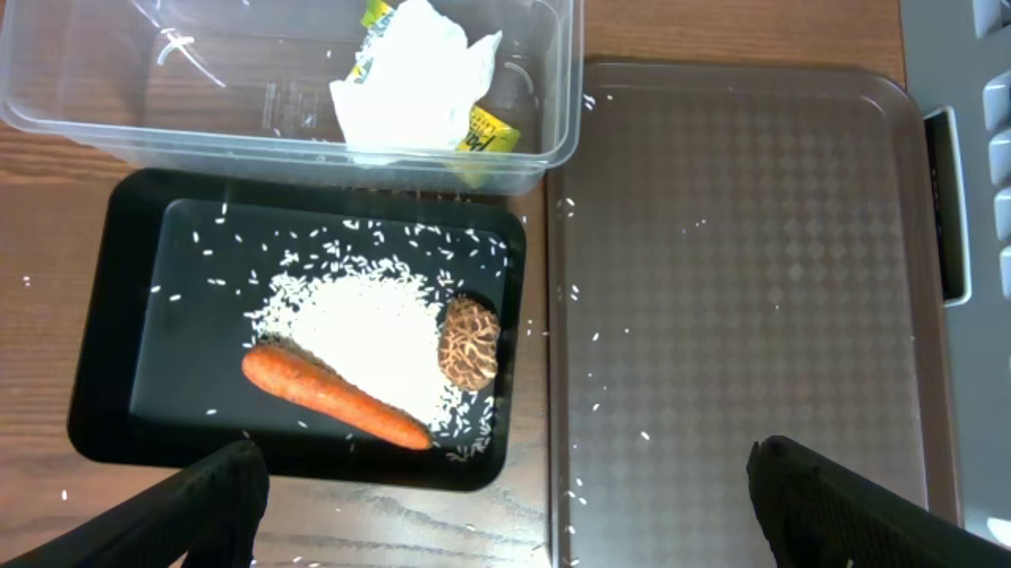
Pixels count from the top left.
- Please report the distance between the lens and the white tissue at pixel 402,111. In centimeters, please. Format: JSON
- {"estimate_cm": 34.0}
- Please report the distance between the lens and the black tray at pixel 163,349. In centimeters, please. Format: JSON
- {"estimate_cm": 35.5}
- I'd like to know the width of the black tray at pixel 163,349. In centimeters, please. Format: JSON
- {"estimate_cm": 19.8}
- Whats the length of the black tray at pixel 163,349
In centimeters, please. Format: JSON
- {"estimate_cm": 27.8}
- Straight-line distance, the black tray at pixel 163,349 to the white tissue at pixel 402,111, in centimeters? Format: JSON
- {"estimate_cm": 23.4}
